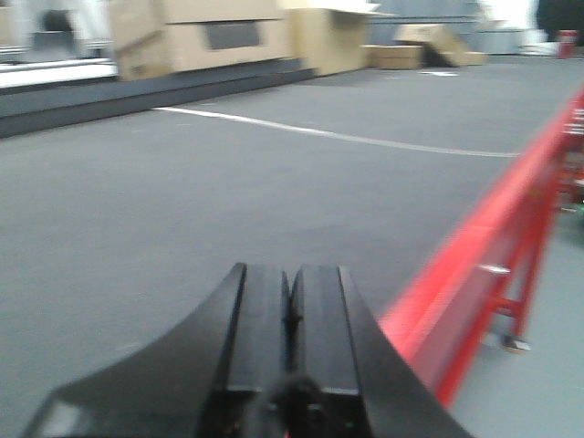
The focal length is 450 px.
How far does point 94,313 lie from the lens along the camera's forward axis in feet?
1.179

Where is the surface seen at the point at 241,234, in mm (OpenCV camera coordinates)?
(-42, 40, 487)

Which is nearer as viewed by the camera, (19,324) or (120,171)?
(19,324)

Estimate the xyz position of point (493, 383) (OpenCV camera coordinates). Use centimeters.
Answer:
(57.8, 50.3, 123.4)

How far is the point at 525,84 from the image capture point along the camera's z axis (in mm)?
1431

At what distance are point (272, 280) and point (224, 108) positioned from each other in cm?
115.1

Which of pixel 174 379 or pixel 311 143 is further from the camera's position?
pixel 311 143

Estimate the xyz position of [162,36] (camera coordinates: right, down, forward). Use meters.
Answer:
(-0.326, -0.451, 1.268)

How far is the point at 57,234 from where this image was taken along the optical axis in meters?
0.504

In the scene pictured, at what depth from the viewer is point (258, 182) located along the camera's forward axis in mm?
641

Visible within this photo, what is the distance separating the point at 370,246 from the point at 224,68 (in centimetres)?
109.4

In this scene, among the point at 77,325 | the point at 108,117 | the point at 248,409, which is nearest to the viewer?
the point at 248,409

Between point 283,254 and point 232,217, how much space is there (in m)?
0.112

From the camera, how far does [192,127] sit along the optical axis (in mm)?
1007

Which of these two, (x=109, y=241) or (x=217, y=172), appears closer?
(x=109, y=241)

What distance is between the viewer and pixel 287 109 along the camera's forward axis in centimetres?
117.0

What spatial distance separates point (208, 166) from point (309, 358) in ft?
2.145

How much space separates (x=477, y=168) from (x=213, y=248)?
0.433 metres

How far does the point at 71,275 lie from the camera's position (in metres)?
0.416

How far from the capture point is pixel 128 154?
0.815 meters

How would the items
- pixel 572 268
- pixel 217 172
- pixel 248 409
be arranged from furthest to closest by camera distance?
pixel 572 268, pixel 217 172, pixel 248 409

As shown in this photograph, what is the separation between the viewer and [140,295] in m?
0.381

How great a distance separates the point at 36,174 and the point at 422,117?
782mm
